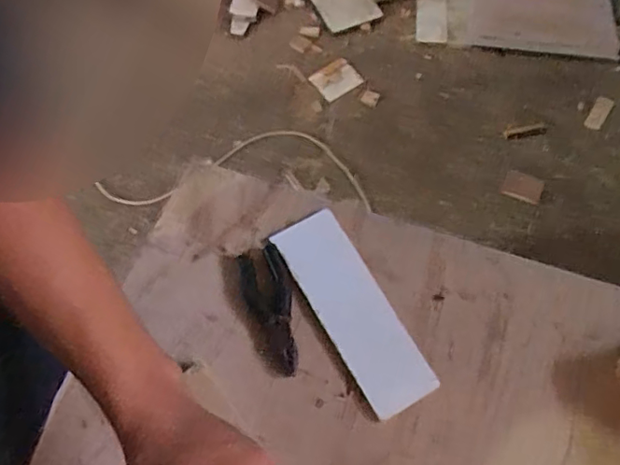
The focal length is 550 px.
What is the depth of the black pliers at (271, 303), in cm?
60.4
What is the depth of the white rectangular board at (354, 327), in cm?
59.1
